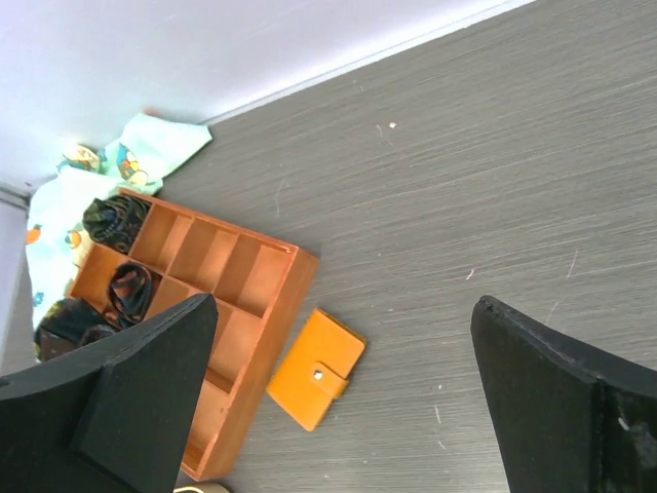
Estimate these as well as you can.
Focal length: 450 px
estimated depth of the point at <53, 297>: 28.6 in
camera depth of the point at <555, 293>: 15.4 in
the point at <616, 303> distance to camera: 14.4 in
